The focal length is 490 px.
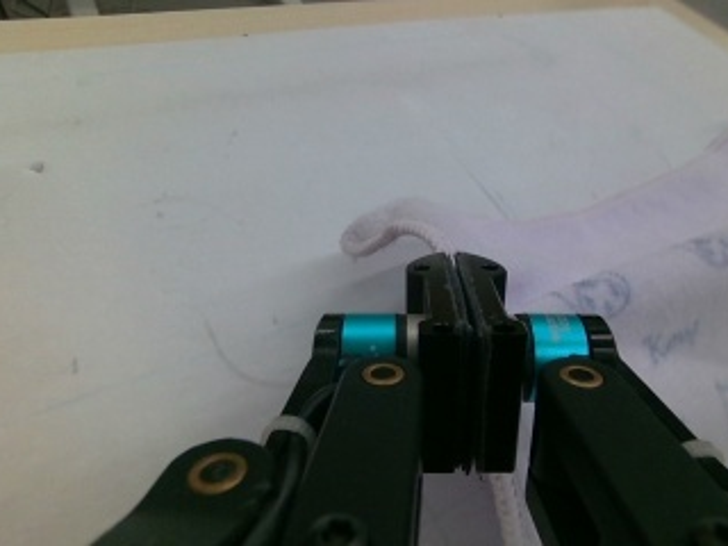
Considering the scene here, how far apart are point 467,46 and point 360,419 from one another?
1.109 ft

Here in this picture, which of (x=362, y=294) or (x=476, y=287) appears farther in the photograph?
(x=362, y=294)

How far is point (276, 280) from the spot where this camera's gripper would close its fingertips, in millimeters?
102

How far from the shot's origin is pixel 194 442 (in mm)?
156

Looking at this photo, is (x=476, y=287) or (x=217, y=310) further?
(x=217, y=310)

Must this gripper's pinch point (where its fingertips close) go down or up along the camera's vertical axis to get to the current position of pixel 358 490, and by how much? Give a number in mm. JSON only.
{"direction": "down", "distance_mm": 16}

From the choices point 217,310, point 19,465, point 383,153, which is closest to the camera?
point 19,465

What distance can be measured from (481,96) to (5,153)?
24.8cm

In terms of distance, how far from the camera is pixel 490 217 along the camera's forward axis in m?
0.235

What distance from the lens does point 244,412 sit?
0.164 meters

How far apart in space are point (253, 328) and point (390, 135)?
13.7 centimetres

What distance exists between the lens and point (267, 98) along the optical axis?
271 millimetres

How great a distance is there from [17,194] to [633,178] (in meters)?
0.304

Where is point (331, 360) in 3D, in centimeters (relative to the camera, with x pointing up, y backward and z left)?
(-1.4, -8.2, 0.5)

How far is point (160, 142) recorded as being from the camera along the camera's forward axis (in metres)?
0.238

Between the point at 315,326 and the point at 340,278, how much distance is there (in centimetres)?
2.5

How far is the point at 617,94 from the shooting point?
0.336m

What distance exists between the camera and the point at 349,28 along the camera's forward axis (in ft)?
1.087

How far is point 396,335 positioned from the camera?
0.086 metres

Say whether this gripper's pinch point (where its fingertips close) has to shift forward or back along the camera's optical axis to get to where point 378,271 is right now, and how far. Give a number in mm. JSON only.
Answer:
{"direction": "forward", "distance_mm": 96}

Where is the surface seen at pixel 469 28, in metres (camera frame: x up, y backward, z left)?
(0.181, -0.358, -0.079)

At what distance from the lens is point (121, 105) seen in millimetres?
250

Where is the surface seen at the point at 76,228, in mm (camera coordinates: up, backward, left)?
(17, -200, 112)

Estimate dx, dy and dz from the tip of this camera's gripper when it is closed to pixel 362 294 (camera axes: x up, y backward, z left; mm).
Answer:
(-2, -88, 19)

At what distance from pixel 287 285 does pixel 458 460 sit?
0.126 meters

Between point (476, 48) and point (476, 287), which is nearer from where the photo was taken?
point (476, 287)

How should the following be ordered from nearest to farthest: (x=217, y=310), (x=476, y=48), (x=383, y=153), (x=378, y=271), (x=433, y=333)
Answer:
(x=433, y=333)
(x=217, y=310)
(x=378, y=271)
(x=383, y=153)
(x=476, y=48)
